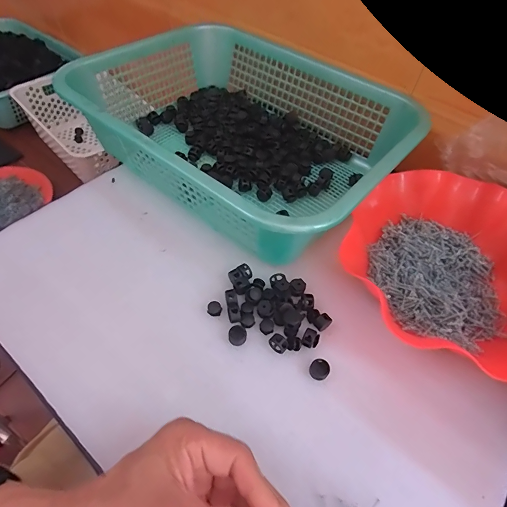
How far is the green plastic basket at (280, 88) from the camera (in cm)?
44.3
